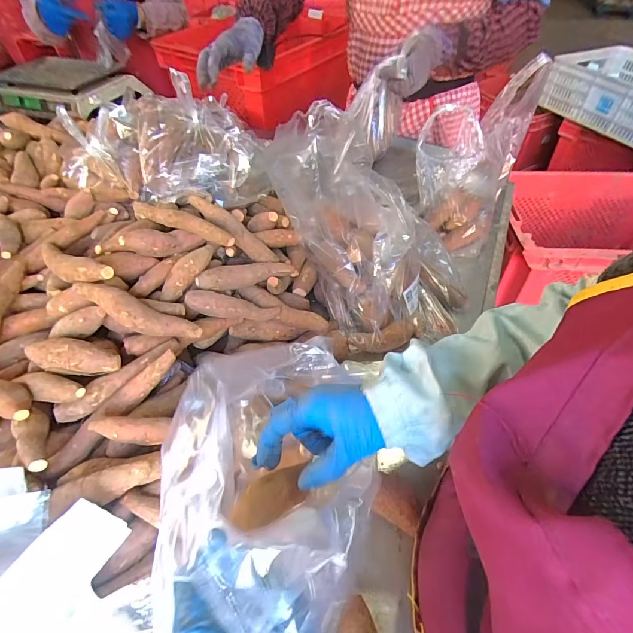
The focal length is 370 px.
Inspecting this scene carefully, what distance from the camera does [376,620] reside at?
369mm

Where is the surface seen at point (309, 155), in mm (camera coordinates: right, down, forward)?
(-9, -199, 456)

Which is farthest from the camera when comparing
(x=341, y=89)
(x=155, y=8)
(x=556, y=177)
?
(x=341, y=89)

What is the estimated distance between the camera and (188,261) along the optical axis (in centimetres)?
52.2

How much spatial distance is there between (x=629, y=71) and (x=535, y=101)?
62.35 inches

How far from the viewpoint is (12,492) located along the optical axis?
34.0cm

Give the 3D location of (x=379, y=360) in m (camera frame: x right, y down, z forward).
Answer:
(0.099, 0.069, 0.580)

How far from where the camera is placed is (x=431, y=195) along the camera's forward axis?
0.696 metres

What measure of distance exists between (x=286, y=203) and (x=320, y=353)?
24.9 cm

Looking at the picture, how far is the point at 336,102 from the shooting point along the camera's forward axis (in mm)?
1591

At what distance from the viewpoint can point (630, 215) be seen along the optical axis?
1.392 meters

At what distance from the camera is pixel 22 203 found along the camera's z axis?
2.172ft

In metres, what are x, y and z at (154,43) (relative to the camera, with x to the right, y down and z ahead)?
(-0.469, -0.786, 1.061)

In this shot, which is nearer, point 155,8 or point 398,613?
point 398,613

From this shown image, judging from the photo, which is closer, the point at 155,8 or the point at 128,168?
the point at 128,168

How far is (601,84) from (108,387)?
208.5 cm

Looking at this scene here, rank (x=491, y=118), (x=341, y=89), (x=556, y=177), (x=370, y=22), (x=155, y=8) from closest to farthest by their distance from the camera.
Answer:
(x=491, y=118)
(x=370, y=22)
(x=155, y=8)
(x=556, y=177)
(x=341, y=89)

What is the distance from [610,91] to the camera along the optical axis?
4.852 ft

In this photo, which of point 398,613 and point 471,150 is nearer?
point 398,613

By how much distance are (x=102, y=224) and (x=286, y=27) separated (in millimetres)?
685

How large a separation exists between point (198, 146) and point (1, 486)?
537 millimetres

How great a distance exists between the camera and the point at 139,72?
1133 mm

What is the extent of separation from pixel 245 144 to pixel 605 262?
103.3 centimetres
